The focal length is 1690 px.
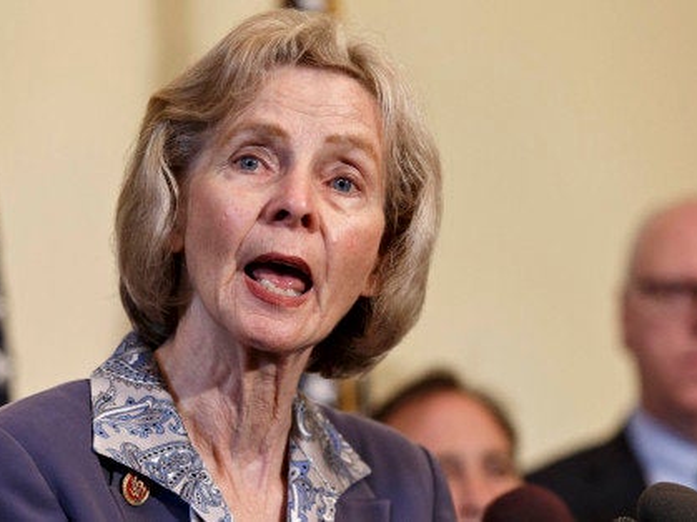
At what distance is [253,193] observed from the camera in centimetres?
231

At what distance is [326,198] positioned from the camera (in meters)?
2.36

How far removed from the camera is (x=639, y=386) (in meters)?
5.62

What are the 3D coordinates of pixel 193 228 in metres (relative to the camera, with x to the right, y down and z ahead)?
(-0.22, -0.05, 2.37)

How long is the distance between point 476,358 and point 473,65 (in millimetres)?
999

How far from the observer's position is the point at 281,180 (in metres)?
2.32

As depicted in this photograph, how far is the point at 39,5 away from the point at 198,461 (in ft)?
9.82

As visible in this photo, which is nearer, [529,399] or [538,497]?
[538,497]

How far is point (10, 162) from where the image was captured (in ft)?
16.2

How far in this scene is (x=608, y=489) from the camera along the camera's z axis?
521 cm

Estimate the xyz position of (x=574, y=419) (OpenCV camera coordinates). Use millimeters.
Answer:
(794, 557, 5934)

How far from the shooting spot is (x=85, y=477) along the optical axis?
85.9 inches

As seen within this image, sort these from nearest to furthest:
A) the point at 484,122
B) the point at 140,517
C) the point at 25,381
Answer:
1. the point at 140,517
2. the point at 25,381
3. the point at 484,122

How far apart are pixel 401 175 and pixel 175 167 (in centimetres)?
34

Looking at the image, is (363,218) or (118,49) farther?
(118,49)

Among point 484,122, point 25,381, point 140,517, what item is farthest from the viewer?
point 484,122

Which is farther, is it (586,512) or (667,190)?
(667,190)

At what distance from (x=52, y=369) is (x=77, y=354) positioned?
0.09 m

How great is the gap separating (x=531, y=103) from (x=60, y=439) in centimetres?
389

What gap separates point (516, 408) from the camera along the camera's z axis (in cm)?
586

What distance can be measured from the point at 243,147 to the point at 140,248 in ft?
0.74

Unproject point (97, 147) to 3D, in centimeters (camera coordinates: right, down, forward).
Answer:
(-75, -34, 506)

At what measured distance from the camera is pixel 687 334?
5.43m
